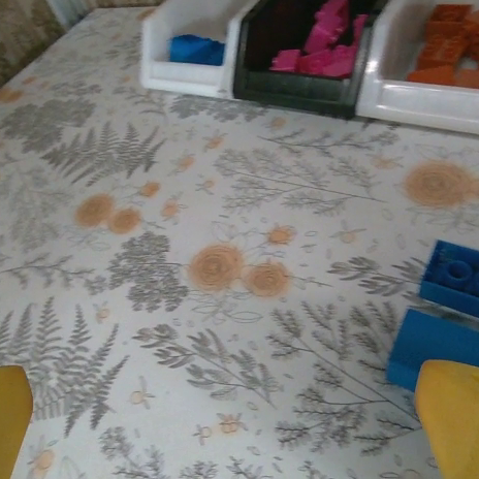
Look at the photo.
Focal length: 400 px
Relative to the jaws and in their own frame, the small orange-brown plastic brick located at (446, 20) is 20.9 centimetres right, 9.2 centimetres up and 34.0 centimetres forward.
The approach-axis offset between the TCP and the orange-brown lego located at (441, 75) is 25.7 centimetres.
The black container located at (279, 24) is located 38.7 centimetres from the end effector's fingertips.
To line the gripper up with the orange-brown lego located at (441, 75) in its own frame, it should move 17.2 centimetres right and 5.0 centimetres up.
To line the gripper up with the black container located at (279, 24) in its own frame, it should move 6.1 centimetres right and 8.9 centimetres up.
